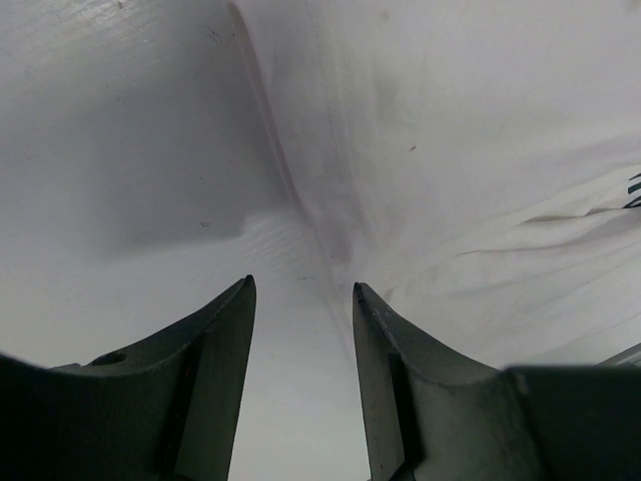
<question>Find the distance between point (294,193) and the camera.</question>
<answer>16.5 cm.</answer>
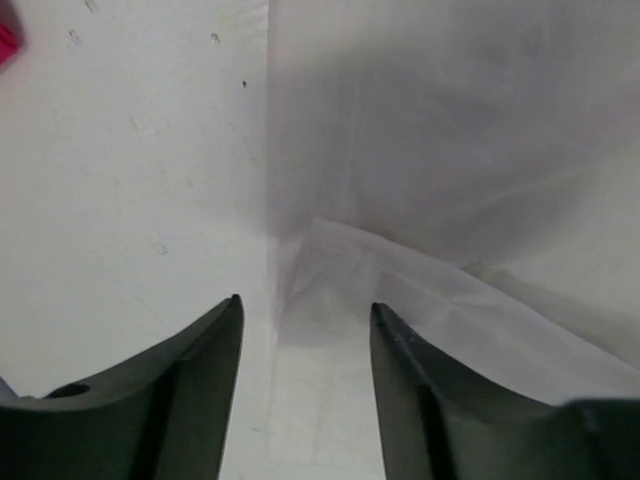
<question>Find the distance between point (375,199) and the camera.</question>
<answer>15.5 cm.</answer>
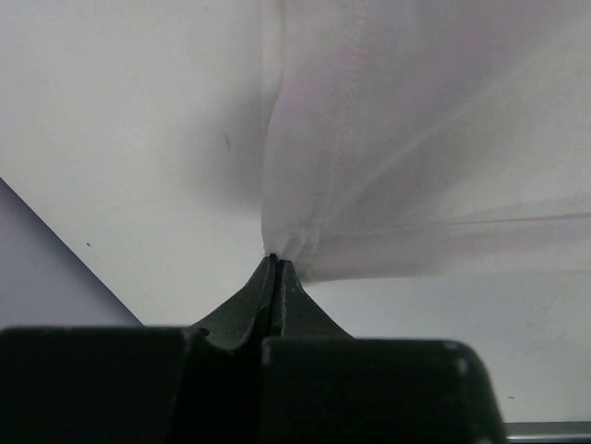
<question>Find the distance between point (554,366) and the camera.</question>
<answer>20.4 cm.</answer>
